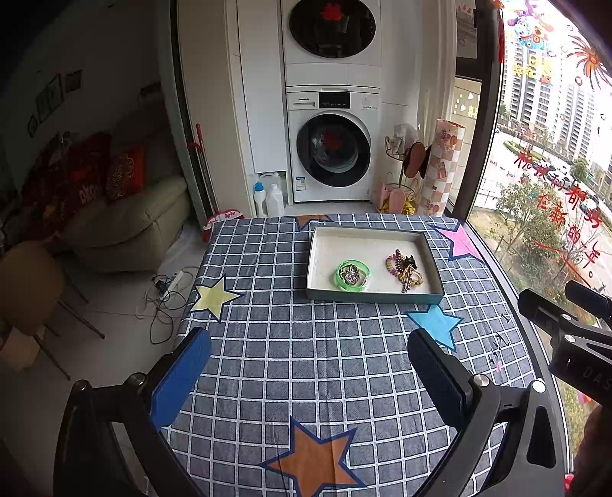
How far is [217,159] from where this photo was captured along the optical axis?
1.141m

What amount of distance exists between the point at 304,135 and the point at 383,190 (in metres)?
0.636

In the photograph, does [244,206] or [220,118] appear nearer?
[220,118]

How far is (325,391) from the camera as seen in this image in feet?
1.118

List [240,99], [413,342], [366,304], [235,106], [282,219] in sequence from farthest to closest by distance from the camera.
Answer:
[240,99] → [235,106] → [282,219] → [366,304] → [413,342]

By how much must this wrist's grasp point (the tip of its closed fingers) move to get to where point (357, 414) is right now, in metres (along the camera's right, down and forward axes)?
(0.077, 0.206, 0.178)

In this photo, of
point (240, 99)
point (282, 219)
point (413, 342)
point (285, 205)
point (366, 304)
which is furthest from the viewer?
point (285, 205)

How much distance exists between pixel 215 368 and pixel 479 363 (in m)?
0.501

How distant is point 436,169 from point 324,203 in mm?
895

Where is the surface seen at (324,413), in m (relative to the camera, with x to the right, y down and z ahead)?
(0.025, 0.238, 0.314)

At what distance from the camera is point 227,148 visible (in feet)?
3.656

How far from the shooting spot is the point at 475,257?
0.545 metres

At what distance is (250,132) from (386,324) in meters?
1.439

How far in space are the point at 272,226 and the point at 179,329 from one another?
376 mm

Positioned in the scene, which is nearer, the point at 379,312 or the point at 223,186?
the point at 379,312

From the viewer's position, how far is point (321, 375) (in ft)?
1.189

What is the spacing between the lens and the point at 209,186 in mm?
1212

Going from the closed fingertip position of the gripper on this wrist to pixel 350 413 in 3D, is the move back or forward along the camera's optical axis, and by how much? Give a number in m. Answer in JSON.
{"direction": "forward", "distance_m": 0.180}

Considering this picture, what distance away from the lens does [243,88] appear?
1.129 m

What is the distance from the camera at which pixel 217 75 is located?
83.0 cm

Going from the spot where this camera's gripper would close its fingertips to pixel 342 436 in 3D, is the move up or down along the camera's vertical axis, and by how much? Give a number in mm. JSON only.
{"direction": "down", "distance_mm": 232}

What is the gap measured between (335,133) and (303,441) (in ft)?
4.690

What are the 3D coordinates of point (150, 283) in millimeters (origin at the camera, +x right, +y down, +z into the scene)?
(-986, 137, 1226)

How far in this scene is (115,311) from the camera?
3.522ft

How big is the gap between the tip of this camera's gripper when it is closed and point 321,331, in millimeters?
308

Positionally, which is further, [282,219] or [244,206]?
[244,206]

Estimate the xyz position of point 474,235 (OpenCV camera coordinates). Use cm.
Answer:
(101.6, -15.7, 118.0)
